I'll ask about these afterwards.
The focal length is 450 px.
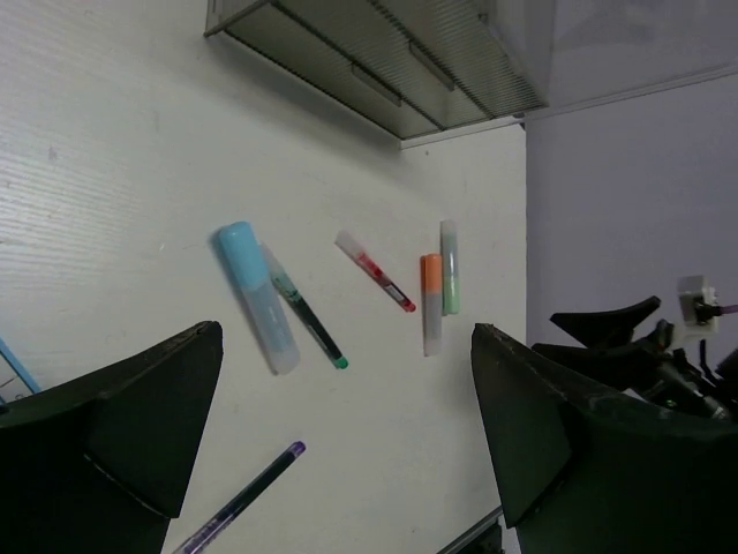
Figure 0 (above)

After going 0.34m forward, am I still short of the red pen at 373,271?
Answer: No.
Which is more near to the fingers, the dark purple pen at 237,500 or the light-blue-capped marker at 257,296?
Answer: The nearer one: the light-blue-capped marker.
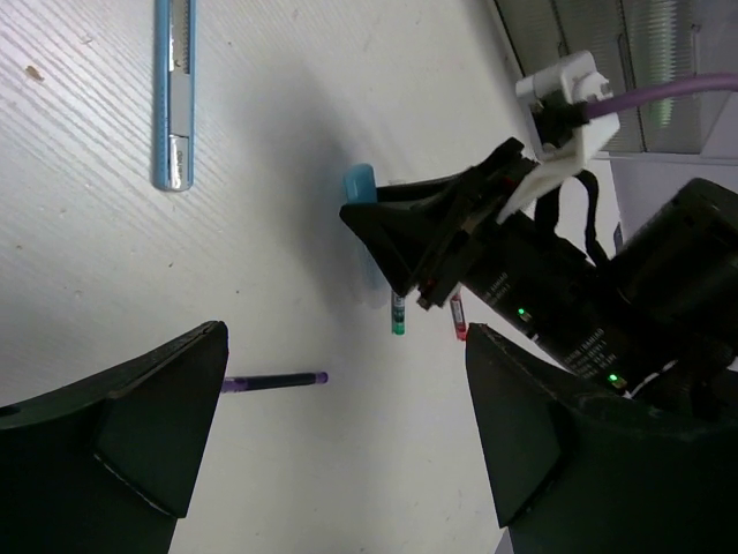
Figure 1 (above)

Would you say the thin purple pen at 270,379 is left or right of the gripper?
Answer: The thin purple pen at 270,379? left.
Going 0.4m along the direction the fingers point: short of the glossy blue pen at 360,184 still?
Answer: No.
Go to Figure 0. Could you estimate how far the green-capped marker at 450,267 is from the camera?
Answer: I'd say 0.568m.
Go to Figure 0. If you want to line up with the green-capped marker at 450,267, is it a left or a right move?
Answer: Right, as far as I can tell.
